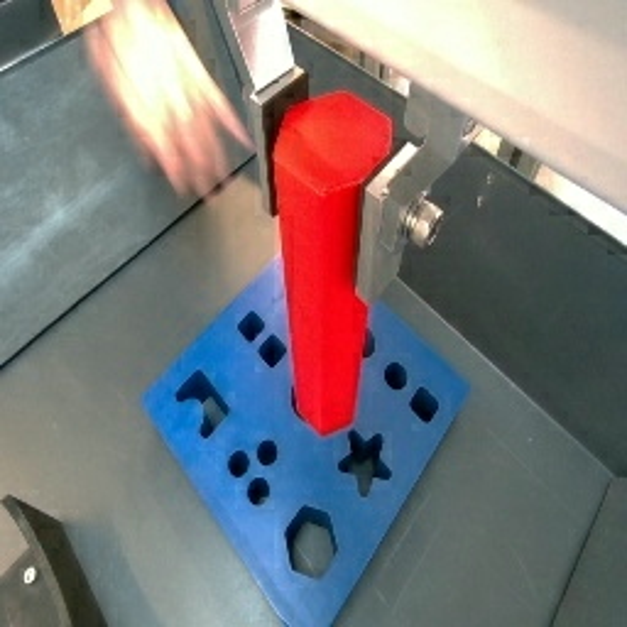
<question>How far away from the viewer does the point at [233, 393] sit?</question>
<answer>36.6cm.</answer>
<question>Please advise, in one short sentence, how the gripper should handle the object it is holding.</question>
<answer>Keep a firm grip on its flat sides and hold it upright while lowering it.</answer>
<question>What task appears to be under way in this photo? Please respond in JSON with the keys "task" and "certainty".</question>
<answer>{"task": "inserting a peg into a matching hole in a board, or removing it from one", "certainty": "likely"}</answer>
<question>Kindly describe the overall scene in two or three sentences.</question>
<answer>A metal gripper holds a long red prism upright over a blue board with cut-out holes of various shapes, including a star and a hexagon. The board rests on a grey surface bordered by dark panels. A blurred hand is visible at the upper left.</answer>
